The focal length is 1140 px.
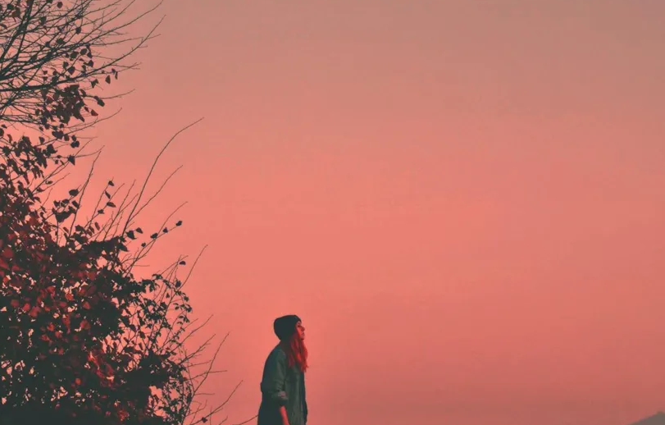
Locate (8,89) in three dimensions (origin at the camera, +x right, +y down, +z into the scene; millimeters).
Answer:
(-6007, -2275, 21041)

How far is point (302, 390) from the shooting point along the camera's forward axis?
1484cm

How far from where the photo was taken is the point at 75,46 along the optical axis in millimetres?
21173

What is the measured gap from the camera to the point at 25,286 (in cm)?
1816

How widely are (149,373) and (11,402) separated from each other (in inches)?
95.4

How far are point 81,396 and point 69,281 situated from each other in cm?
193

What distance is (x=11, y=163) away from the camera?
65.9 ft

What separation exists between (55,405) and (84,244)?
8.98ft

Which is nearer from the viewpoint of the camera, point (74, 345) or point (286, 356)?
point (286, 356)

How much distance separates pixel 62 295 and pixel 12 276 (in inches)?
36.4

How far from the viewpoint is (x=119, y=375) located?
19.2 metres

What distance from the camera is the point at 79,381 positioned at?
18.2 metres

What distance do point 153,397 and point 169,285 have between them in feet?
6.62

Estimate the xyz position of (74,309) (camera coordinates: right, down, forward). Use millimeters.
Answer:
(-4243, 1596, 18618)

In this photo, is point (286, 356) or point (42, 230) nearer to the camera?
point (286, 356)

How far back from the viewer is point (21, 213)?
19.1 meters

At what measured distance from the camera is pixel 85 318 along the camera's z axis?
1896 cm

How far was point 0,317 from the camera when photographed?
18.1m

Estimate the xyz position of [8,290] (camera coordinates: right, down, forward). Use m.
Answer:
(-5.18, 1.24, 18.08)

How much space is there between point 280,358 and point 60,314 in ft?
17.1
